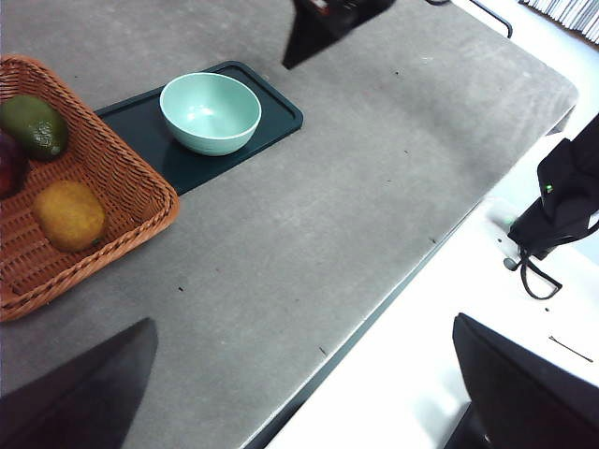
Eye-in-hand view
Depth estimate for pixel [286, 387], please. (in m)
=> 0.402 m
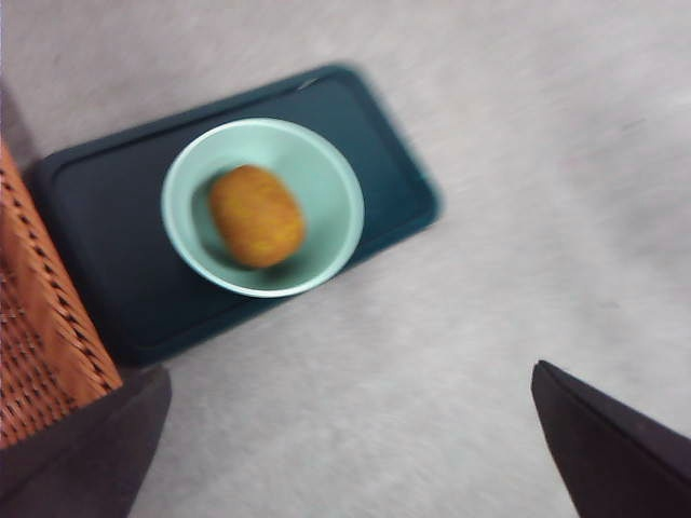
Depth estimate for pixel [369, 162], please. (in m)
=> 0.404 m
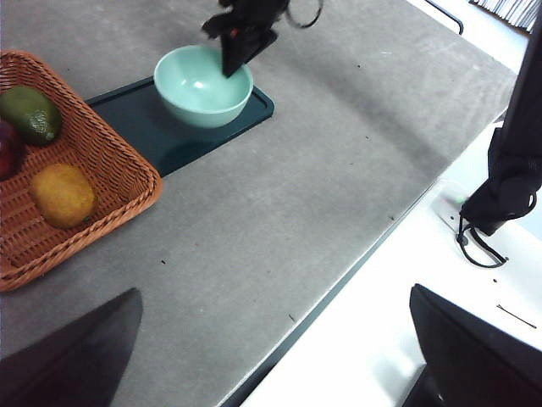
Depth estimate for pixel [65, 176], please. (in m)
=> 0.405 m
